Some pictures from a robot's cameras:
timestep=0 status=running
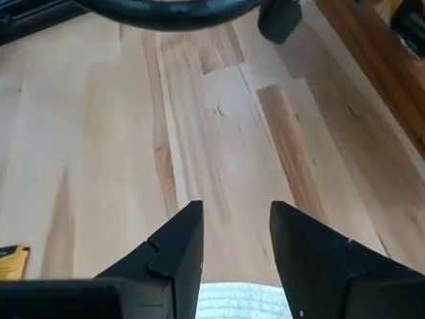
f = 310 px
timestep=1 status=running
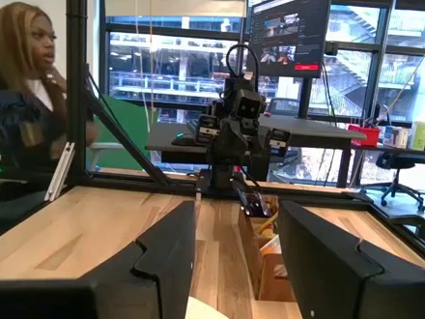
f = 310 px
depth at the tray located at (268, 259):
41 cm.
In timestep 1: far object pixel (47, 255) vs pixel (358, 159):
Pixel (358, 159).
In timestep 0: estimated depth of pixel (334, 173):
23 cm.
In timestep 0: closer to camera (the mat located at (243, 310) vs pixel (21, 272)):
The mat located at (243, 310).
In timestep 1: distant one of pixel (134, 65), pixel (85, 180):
Pixel (134, 65).
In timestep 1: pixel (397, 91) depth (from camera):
340 cm.
